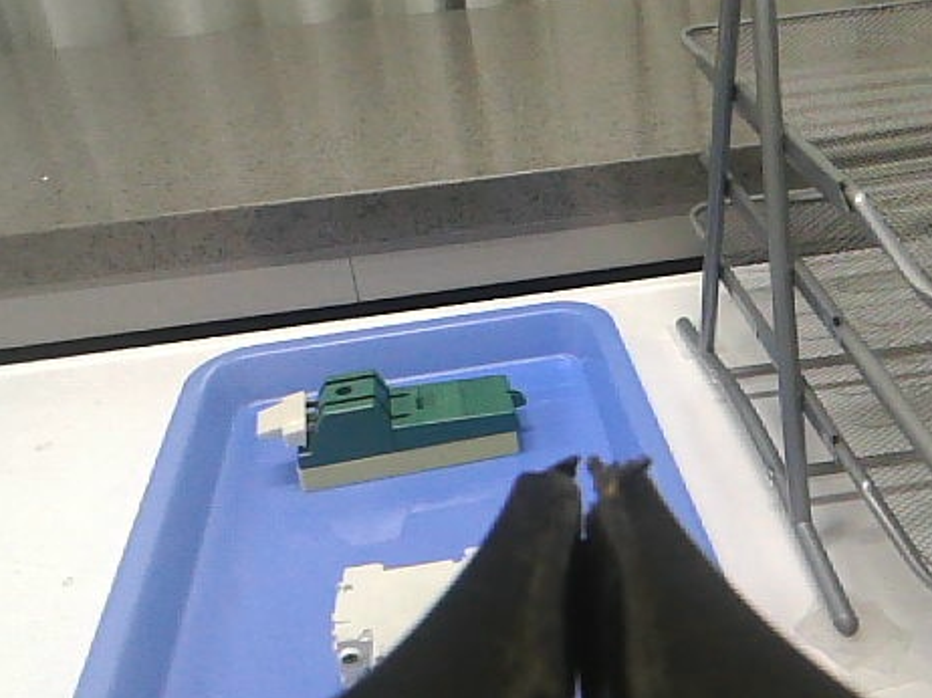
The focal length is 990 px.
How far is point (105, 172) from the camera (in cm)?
77.3
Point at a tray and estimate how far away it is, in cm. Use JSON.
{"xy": [210, 654], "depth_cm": 43.8}
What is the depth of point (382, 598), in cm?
40.5
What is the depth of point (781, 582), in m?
0.460
